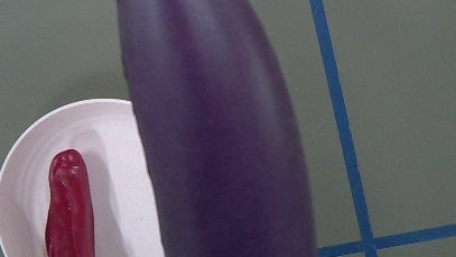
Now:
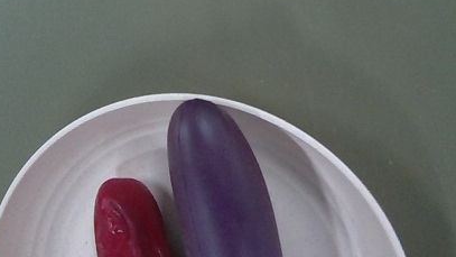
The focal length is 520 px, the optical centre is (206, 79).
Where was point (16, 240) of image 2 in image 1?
[13, 175]
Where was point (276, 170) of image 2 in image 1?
hidden
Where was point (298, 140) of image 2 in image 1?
hidden
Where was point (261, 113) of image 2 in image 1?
hidden
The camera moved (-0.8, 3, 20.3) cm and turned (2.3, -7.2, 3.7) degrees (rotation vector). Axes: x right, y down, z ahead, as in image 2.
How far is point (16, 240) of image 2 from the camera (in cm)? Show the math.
In image 1: (13, 175)
Lens distortion: small
With the camera's turn undone = (13, 175) rotated by (-2.3, 7.2, -3.7) degrees = (90, 203)
Shift in x = 90 - 16 = 74 px
Pixels from centre = 90 - 206 = -116 px
Depth = (focal length * move right - pixels from centre * move ahead) / shift = (520 * (-0.8) - (-116) * 20.3) / 74 = (-416 - (-2354.8)) / 74 = 1938.8 / 74 = 26.2 cm
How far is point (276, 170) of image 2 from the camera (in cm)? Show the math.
In image 1: hidden, so can't triangulate
Depth by eye ~ 24.0 cm
